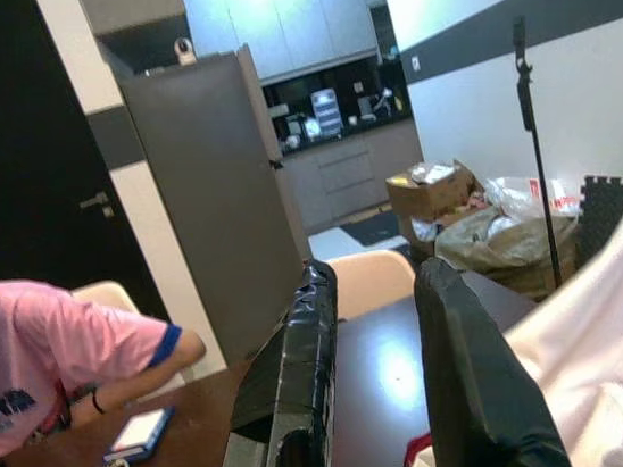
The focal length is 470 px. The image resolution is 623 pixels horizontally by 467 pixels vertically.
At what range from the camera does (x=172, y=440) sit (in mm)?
577

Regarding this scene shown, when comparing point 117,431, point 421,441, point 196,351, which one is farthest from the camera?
point 196,351

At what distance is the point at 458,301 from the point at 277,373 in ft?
0.107

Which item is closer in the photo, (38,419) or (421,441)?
(421,441)

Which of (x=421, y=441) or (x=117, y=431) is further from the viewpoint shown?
(x=117, y=431)

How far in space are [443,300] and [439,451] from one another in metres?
0.024

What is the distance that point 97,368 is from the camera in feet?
2.563

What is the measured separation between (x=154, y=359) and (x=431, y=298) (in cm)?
80.0

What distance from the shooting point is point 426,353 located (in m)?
0.083

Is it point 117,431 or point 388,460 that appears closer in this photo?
point 388,460

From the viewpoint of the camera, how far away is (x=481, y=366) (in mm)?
67

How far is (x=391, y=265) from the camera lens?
0.886 metres

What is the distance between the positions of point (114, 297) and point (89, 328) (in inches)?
15.64

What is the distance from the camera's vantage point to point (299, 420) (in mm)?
63

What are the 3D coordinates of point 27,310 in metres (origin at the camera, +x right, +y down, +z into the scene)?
(-0.451, 0.123, 0.743)

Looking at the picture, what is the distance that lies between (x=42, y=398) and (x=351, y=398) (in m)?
0.564

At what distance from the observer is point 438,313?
0.258 ft

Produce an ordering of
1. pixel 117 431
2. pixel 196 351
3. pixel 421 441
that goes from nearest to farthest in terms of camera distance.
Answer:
pixel 421 441, pixel 117 431, pixel 196 351

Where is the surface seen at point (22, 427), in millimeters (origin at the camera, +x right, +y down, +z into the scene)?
(-484, 326, 782)

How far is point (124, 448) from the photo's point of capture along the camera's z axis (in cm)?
56.9

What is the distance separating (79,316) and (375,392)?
513mm

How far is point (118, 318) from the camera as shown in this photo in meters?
0.796

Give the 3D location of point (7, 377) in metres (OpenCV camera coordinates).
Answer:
(-0.492, 0.234, 0.758)
